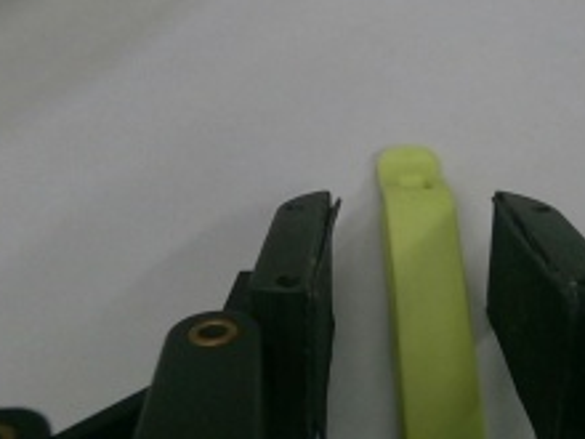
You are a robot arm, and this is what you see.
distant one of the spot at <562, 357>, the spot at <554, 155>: the spot at <554, 155>
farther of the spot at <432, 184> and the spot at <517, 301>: the spot at <432, 184>
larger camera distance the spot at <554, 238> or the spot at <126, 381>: the spot at <126, 381>
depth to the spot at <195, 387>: 6 centimeters
